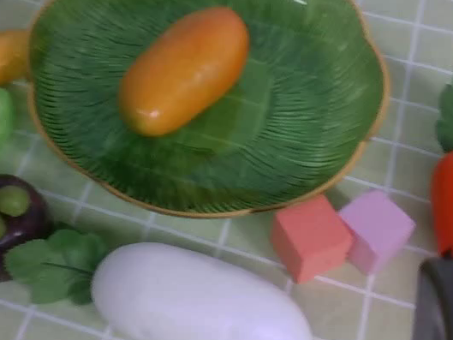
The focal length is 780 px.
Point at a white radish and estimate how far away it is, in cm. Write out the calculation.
Pixel: (187, 302)
Edges: (93, 276), (312, 338)
Size in the image = sqrt((312 - 93)^2 + (338 - 276)^2) = 228 px
Real size ≈ 12.8 cm
Depth = focal length * real size / size in the image = 780 * 12.8 / 228 = 43.8 cm
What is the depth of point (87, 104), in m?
0.554
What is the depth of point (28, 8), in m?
0.615
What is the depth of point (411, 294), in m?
0.481
